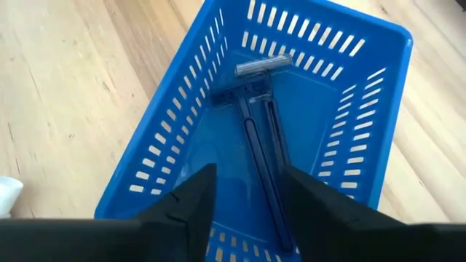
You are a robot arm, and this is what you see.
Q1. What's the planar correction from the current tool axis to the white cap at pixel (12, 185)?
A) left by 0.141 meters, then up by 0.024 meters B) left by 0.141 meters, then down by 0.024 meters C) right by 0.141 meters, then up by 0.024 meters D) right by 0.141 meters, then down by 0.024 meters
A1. B

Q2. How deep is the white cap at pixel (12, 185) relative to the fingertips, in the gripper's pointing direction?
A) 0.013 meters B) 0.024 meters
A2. B

